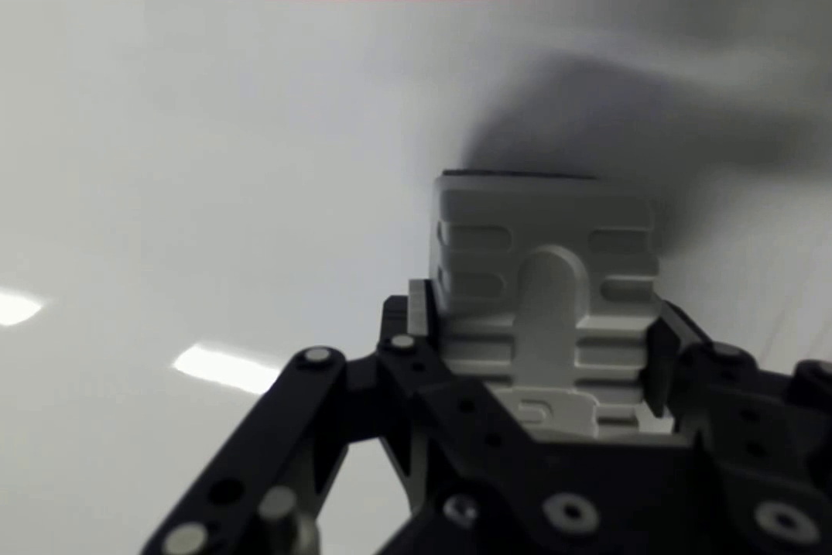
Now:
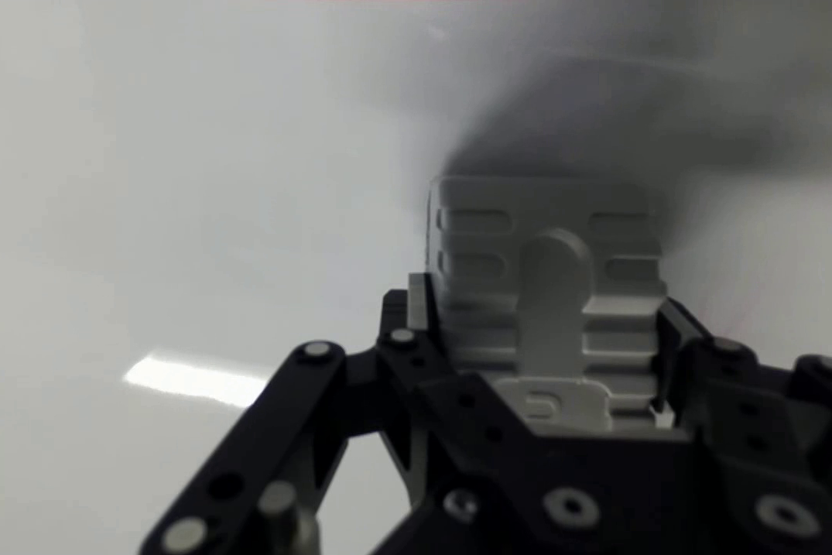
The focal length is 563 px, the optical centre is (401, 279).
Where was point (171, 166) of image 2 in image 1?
[247, 218]
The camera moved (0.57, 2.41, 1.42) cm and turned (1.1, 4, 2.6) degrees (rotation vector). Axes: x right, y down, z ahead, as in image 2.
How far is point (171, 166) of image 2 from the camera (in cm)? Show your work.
Match in image 1: (247, 218)
Lens distortion: small
Corrected for the turn = (247, 218) rotated by (-1.1, -4, -2.6) degrees = (202, 236)
Parallax in y = 236 - 166 = 70 px
Pixels from centre = 236 - 279 = -43 px
Depth = (focal length * move down - pixels from centre * move ahead) / parallax = (563 * 2.41 - (-43) * 1.42) / 70 = (1356.83 - (-61.06)) / 70 = 1417.89 / 70 = 20.3 cm
